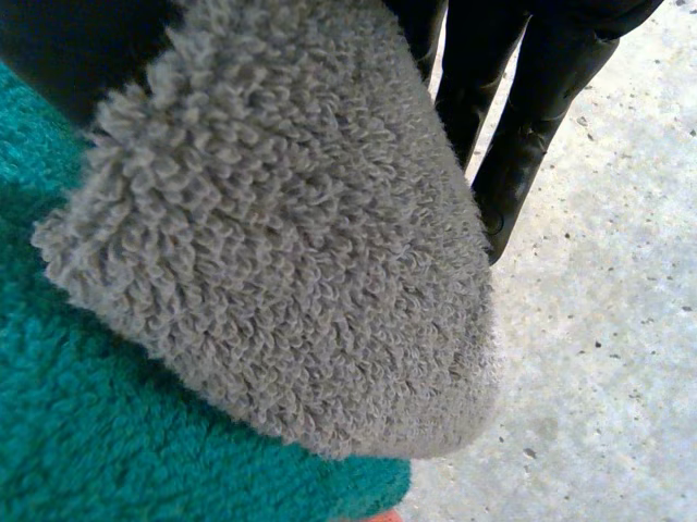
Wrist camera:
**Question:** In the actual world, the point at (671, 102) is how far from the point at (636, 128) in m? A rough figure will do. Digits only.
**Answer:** 0.06

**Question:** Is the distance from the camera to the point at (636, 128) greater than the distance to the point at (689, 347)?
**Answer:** Yes.

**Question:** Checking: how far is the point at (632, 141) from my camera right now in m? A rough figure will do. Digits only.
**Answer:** 0.54

